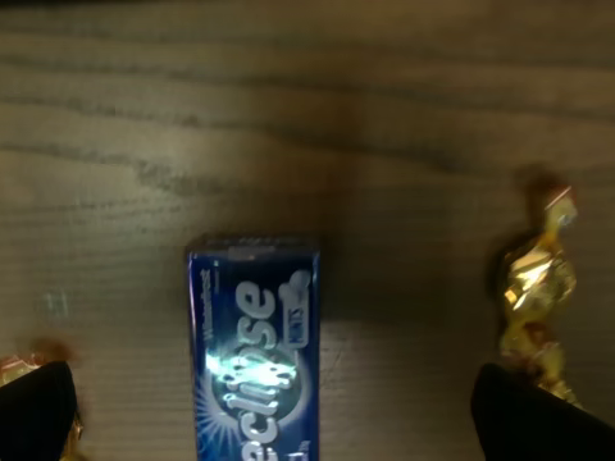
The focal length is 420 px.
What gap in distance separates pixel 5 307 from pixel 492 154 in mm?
172

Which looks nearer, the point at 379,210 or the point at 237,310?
the point at 237,310

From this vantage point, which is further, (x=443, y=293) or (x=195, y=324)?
(x=443, y=293)

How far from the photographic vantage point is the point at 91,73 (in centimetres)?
12.7

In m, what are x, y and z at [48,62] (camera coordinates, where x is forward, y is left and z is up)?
(0.125, 0.081, 0.053)

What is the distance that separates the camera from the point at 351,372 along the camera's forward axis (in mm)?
149

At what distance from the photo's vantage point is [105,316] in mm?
140

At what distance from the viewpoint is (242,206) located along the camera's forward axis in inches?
5.38

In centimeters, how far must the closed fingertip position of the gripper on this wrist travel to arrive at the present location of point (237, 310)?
2.2

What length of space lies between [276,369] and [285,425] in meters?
0.018

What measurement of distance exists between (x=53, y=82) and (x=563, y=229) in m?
0.172

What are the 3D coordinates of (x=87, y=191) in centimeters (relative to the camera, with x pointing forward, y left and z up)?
(13.3, 7.2, 1.3)

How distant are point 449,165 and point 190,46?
90 millimetres

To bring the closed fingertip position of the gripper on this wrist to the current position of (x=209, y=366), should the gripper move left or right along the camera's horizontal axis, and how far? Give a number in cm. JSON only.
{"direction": "left", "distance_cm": 2.1}

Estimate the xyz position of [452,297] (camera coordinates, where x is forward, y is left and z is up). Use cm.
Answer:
(14.6, -4.9, -2.3)

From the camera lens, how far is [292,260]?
11.5cm

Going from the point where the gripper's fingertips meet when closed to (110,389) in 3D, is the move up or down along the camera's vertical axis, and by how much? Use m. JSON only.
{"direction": "down", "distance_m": 0.026}

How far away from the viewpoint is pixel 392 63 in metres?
0.132

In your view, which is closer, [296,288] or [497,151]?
[296,288]

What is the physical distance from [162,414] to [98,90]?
0.113 metres

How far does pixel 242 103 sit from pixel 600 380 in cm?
15.7

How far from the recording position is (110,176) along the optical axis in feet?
0.434

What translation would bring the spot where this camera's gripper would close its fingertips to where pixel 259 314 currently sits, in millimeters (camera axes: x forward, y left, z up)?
(17, 6, 8)

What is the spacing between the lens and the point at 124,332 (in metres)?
0.141

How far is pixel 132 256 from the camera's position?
13.7 centimetres
